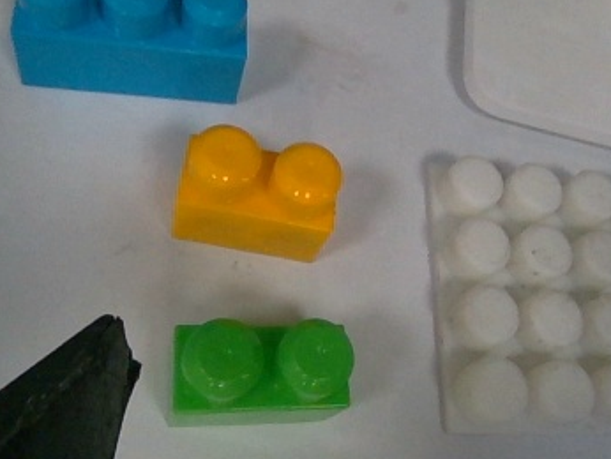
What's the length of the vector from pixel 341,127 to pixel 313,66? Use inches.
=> approx 1.5 in
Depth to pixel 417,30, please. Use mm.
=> Estimated at 395 mm.
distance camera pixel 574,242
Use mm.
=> 339 mm from the camera.
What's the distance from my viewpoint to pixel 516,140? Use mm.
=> 377 mm.
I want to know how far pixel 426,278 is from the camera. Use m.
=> 0.330 m.
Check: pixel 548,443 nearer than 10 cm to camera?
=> No.
